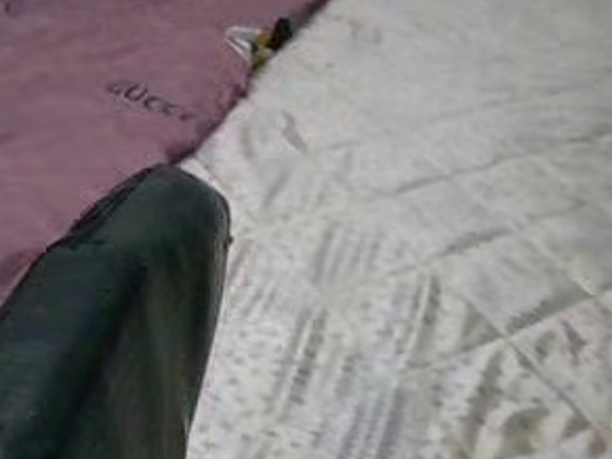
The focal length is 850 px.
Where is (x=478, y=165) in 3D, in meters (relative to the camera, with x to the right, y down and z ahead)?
(0.166, -0.062, 0.806)

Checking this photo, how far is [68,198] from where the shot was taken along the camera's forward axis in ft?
2.332

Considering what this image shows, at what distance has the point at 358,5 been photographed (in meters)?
1.093

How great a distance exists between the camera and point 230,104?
0.864m

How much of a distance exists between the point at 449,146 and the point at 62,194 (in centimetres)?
35.8

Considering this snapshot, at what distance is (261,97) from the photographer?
893 mm

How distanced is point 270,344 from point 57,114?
1.110 feet

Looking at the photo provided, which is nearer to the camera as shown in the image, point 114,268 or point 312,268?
point 114,268

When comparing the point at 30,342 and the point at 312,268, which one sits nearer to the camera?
the point at 30,342

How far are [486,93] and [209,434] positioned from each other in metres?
0.527

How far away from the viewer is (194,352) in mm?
92

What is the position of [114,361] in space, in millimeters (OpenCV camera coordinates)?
(-14, 10, 68)

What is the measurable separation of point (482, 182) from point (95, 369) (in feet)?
2.434

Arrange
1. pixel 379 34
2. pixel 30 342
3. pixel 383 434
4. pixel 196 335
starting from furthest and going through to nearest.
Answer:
1. pixel 379 34
2. pixel 383 434
3. pixel 196 335
4. pixel 30 342

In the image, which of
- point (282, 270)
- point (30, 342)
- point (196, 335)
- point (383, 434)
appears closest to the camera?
point (30, 342)

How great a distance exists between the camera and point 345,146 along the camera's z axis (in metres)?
0.825

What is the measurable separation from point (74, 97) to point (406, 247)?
0.357 metres

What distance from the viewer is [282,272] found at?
2.215 feet

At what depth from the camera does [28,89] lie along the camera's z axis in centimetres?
84.7

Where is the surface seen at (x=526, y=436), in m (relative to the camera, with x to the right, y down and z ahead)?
(0.145, 0.135, 0.553)

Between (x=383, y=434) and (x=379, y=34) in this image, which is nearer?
(x=383, y=434)

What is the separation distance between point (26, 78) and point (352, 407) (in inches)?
19.56

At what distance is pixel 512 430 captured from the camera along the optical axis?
55.6cm
